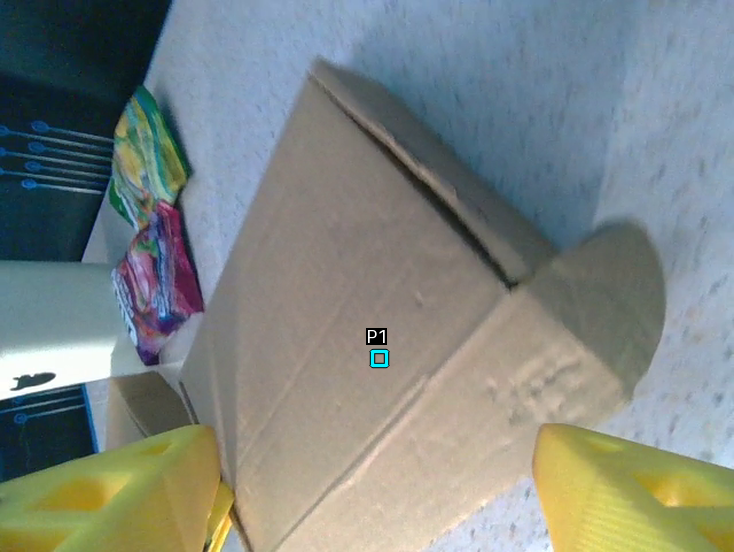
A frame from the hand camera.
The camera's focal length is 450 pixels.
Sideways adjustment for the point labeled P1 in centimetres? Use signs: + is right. +0.3
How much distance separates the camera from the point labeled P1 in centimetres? 20.4
